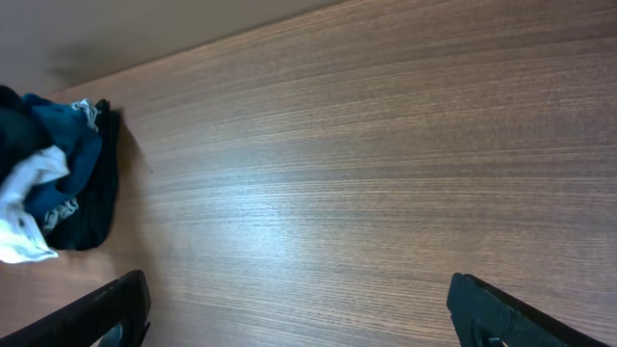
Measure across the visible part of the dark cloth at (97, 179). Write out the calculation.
Physical size ≈ 22.3 cm
Edge pixels: (71, 249), (120, 122)
Apparent size = √((120 - 71)² + (249 - 122)²) = 136 px
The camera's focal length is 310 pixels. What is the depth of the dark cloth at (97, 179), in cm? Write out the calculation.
Distance = focal length · physical size / apparent size = 310 · 22.3 / 136 = 50.8 cm
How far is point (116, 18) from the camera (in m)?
0.443
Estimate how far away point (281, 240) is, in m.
0.369
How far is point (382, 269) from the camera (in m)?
0.314
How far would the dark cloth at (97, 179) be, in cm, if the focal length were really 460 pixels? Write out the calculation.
Distance = focal length · physical size / apparent size = 460 · 22.3 / 136 = 75.4 cm
